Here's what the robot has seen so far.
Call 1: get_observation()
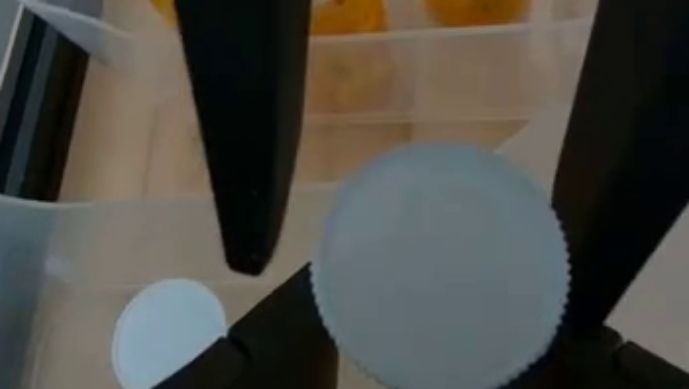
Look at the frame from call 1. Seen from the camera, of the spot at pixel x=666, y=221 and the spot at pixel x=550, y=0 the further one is the spot at pixel x=550, y=0.
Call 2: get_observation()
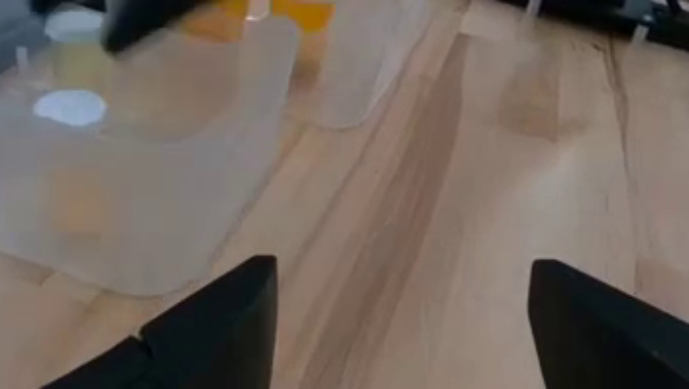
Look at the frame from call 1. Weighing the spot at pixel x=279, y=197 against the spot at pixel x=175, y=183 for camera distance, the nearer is the spot at pixel x=279, y=197.
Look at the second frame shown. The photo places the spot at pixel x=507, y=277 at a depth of 31.4 cm.
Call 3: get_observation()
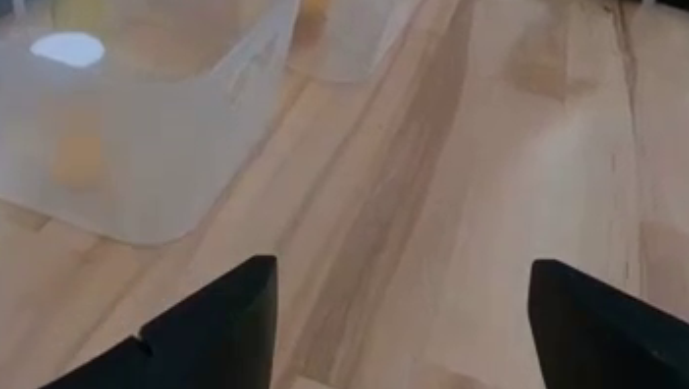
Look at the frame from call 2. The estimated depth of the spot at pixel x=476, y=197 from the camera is 36.6 cm.
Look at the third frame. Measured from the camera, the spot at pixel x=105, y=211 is 25.5 cm away.
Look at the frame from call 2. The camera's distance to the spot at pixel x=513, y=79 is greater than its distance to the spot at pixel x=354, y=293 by 21.4 cm.
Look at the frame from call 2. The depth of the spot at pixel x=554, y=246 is 34.0 cm.
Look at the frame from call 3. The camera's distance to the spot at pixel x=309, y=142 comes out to 33.9 cm.
